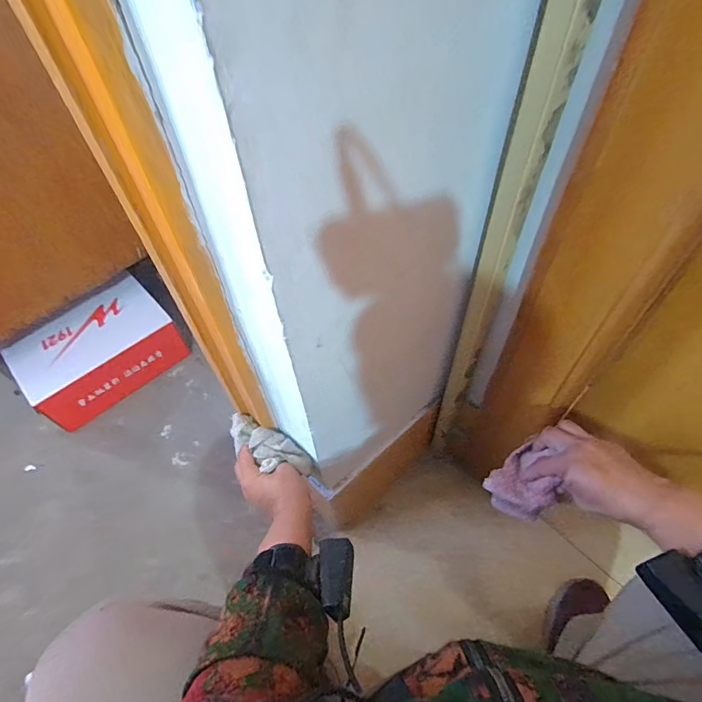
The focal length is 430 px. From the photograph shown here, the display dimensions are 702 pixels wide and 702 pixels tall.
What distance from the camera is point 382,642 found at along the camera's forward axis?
0.718 m

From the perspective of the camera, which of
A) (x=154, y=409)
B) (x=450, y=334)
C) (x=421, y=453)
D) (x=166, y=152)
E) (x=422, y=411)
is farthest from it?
(x=154, y=409)

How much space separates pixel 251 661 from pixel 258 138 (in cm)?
35.2

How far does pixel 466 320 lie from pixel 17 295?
878mm

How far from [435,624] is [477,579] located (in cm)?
10.9

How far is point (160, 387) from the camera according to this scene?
100.9cm

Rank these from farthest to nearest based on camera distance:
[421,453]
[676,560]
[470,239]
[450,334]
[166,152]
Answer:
[421,453] > [450,334] > [470,239] > [676,560] > [166,152]

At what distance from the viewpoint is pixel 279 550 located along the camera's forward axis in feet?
1.379

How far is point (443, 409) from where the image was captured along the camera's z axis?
759mm

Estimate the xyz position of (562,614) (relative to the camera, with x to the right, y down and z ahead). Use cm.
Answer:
(34.6, 43.0, 67.4)

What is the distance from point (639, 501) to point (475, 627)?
1.611 feet

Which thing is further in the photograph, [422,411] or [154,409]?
[154,409]

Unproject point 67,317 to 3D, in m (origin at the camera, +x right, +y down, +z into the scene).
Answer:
(-0.641, -0.074, 0.983)

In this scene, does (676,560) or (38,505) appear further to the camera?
(38,505)

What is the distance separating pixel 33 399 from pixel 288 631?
31.63 inches

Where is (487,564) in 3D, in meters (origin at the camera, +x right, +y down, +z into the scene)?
(0.253, 0.395, 0.772)

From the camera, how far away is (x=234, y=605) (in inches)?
14.26

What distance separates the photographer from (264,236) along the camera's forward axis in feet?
0.845

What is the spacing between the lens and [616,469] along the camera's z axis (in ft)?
1.336

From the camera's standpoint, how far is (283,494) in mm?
488

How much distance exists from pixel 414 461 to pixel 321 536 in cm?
23.1

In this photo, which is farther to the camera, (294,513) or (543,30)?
(294,513)

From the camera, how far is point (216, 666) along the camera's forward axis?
30.4 cm
